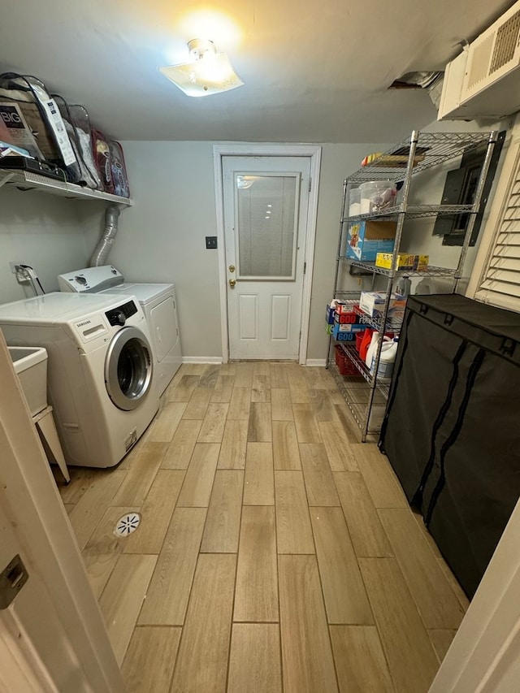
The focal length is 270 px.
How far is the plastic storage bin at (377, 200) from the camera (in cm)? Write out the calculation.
Edges: (360, 196), (395, 196)
Real size: about 23.8 cm
Apparent size = 395 - 360 = 35 px
Depth = focal length * real size / apparent size = 270 * 23.8 / 35 = 183.6 cm
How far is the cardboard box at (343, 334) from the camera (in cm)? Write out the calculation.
Edges: (332, 331), (357, 331)
Real size: about 21.8 cm
Apparent size = 357 - 332 = 25 px
Depth = focal length * real size / apparent size = 270 * 21.8 / 25 = 235.4 cm
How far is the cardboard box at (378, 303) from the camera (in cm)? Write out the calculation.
Edges: (359, 304), (405, 304)
Real size: about 31.5 cm
Apparent size = 405 - 359 = 46 px
Depth = focal length * real size / apparent size = 270 * 31.5 / 46 = 184.9 cm
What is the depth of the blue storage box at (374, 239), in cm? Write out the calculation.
Edges: (346, 241), (394, 241)
Real size: about 34.6 cm
Apparent size = 394 - 346 = 48 px
Depth = focal length * real size / apparent size = 270 * 34.6 / 48 = 194.6 cm
